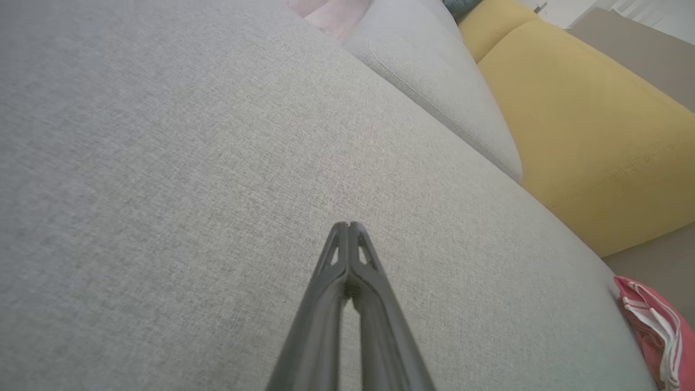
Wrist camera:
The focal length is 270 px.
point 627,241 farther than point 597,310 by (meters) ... 0.33
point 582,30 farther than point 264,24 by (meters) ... 1.04
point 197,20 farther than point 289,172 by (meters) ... 0.04
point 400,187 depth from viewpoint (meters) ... 0.24
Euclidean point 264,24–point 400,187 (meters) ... 0.23
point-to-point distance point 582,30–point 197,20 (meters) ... 1.92
